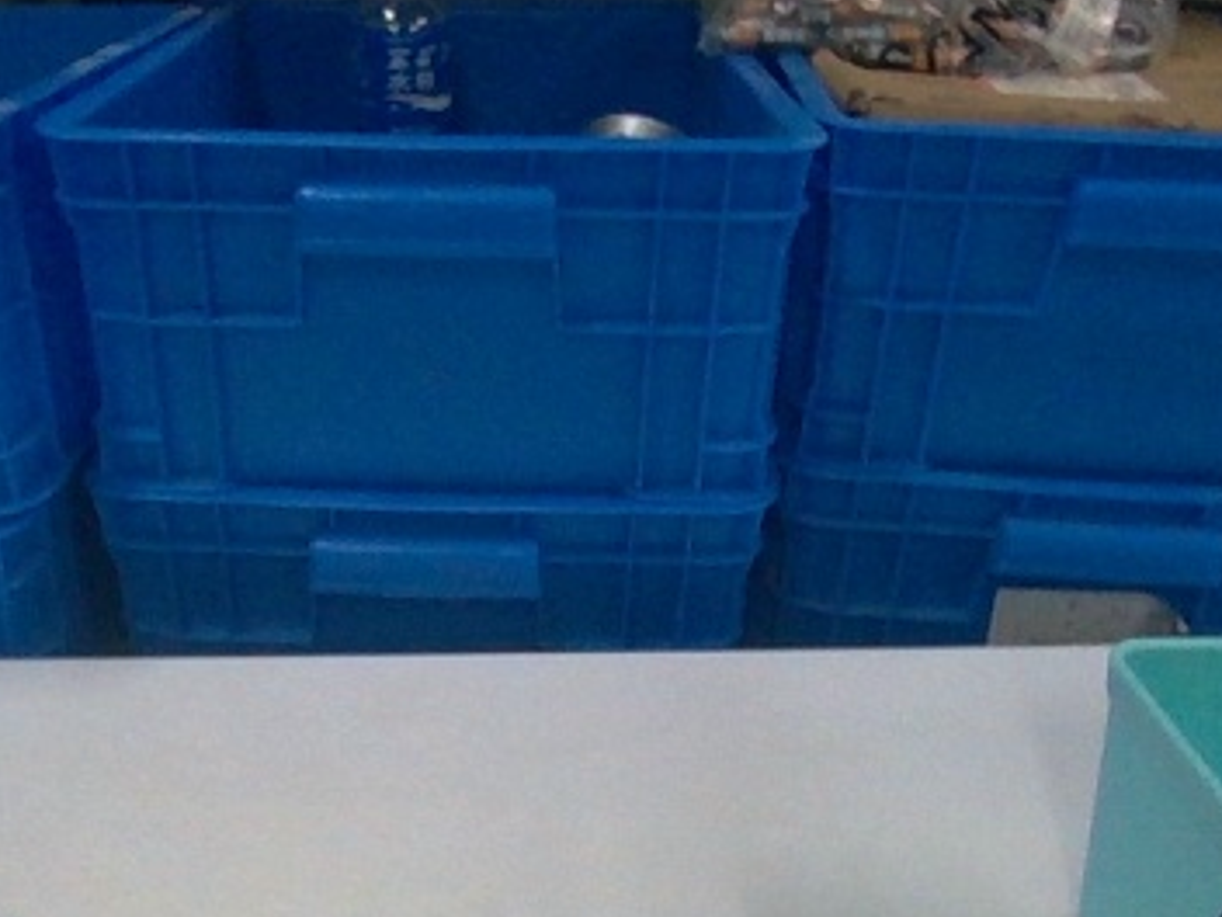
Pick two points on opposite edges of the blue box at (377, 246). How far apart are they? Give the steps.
Actual size ≈ 28.9 cm
Opposite edges: (85, 246), (786, 246)
Size in pixels = 786 − 85 = 701 px
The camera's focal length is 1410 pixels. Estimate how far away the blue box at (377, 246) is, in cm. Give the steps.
Depth = focal length × actual size / size in pixels = 1410 × 28.9 / 701 = 58.1 cm
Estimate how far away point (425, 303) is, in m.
0.59
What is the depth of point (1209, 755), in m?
0.44
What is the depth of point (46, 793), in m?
0.53
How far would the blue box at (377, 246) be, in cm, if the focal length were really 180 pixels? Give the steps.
Depth = focal length × actual size / size in pixels = 180 × 28.9 / 701 = 7.4 cm
